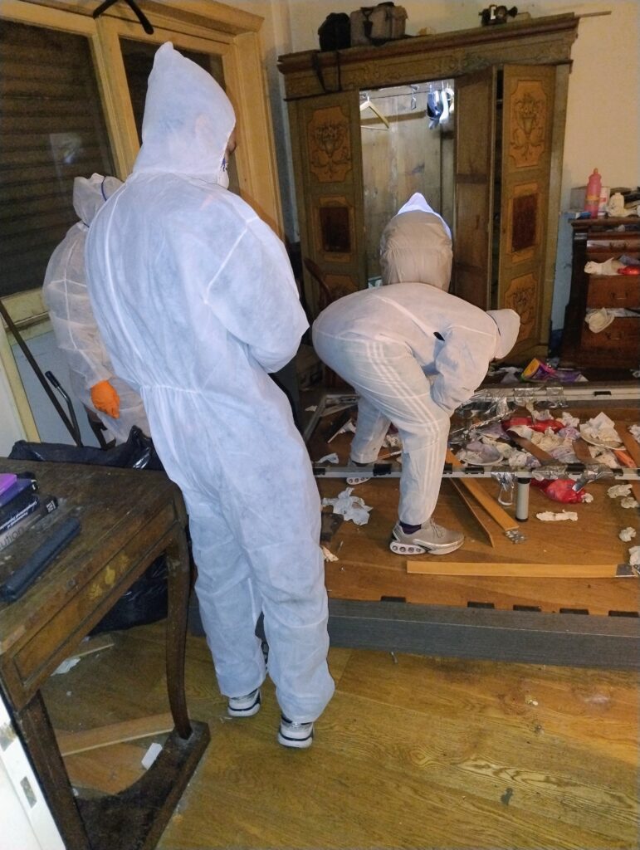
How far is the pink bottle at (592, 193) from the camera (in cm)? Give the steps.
Opposite edges: (596, 168), (590, 217)
True size ~ 31.2 cm
Size in the image = sqrt((596 - 590)**2 + (217 - 168)**2) = 49 px
Focal length ~ 590 px
Distance = focal length * true size / size in the image = 590 * 31.2 / 49 = 375.7 cm
